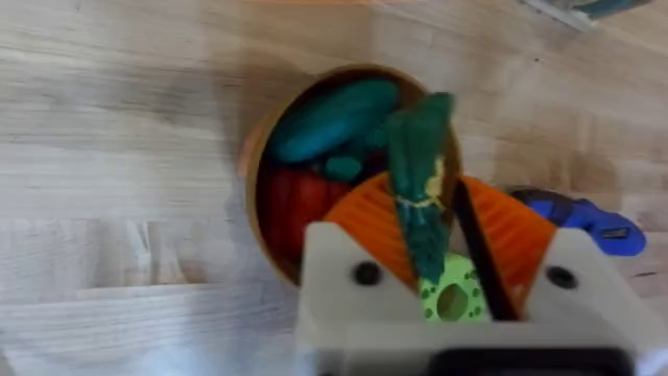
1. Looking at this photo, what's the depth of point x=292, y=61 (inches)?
12.0 in.
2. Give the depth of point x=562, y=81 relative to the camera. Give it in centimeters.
43.1 cm.
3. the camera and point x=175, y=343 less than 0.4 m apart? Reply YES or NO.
YES.
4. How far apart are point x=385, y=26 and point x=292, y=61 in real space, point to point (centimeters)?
9.7 cm.
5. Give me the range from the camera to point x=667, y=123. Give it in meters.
0.511 m.
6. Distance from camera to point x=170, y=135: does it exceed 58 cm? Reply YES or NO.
NO.
